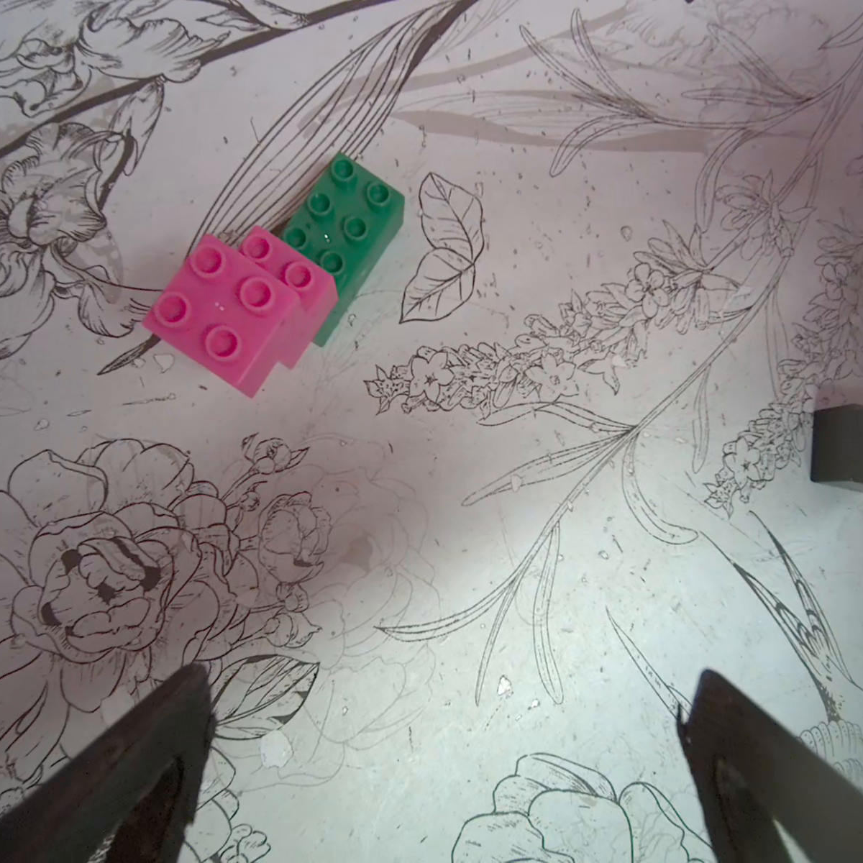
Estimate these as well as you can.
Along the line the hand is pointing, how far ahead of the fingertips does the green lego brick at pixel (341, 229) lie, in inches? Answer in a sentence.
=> In the gripper's forward direction, the gap from the tips to the green lego brick at pixel (341, 229) measures 5.4 inches.
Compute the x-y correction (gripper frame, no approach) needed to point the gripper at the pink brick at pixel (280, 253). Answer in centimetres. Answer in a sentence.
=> Aligning the claw with the pink brick at pixel (280, 253) in gripper coordinates takes 5.8 centimetres to the left and 6.2 centimetres up.
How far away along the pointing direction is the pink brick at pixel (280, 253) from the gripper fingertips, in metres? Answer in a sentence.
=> Moving straight along its axis, the tool tip reaches the level of the pink brick at pixel (280, 253) after 0.108 metres.
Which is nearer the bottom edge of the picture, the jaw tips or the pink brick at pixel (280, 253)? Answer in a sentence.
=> The jaw tips are closer to the bottom edge than the pink brick at pixel (280, 253).
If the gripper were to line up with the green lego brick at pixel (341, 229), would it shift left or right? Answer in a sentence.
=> To bring the tool in line with the green lego brick at pixel (341, 229), nudge it left.
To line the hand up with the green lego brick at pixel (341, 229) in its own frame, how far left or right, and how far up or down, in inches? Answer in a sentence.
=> To center the green lego brick at pixel (341, 229) on the tool axis, the gripper moves 1.7 inches to the left and 2.6 inches up.
